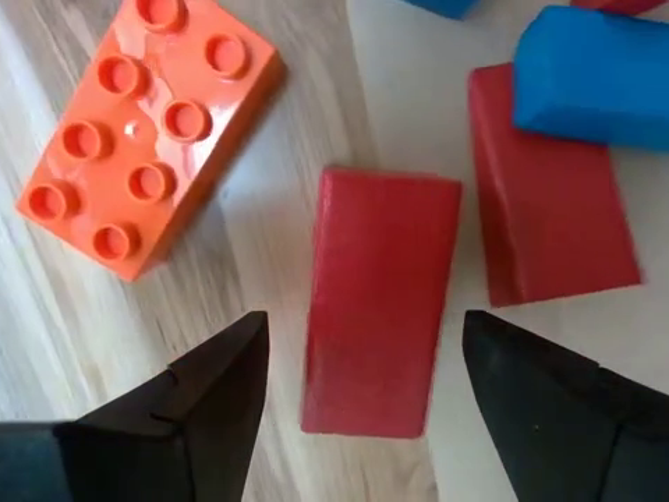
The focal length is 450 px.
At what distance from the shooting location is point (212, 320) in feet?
0.411

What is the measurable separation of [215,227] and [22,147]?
52 millimetres

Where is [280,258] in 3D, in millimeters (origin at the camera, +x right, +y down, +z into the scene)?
(-15, 2, 122)

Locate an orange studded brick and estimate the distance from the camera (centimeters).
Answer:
(152, 126), 9.5 centimeters

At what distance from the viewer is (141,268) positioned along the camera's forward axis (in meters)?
0.104

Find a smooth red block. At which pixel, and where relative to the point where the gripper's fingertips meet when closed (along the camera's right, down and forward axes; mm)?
(378,301), offset (2, -10, -16)

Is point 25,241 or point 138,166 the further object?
point 25,241

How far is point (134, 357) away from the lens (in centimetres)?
12.7

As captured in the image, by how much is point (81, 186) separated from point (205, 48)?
0.130ft

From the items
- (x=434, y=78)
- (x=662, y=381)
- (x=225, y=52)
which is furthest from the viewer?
(x=662, y=381)

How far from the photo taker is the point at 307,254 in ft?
0.399

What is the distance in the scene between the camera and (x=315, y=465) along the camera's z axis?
0.451 ft

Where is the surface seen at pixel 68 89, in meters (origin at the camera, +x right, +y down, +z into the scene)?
(-0.066, -0.040, 0.110)

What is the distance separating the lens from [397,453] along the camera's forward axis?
13.8 centimetres

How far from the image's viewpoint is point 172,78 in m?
0.093

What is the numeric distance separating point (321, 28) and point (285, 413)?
0.105 metres

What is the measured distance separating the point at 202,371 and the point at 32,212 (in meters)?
0.057

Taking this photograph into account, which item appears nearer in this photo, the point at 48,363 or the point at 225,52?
the point at 225,52

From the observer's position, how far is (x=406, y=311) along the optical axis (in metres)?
0.094

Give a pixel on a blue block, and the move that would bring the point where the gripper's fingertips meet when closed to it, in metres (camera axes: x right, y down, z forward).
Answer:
[640, 84], offset (0.054, -0.053, -0.018)
